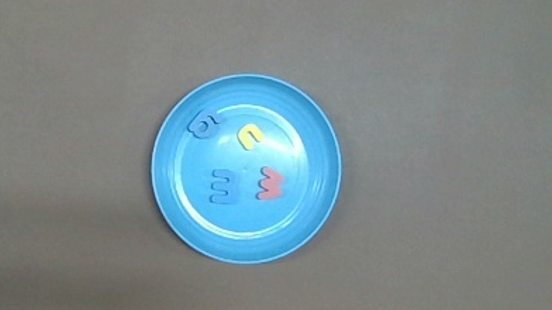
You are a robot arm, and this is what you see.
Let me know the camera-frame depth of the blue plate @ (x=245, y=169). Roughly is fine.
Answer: 59 centimeters
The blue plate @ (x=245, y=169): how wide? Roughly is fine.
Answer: 20 centimeters
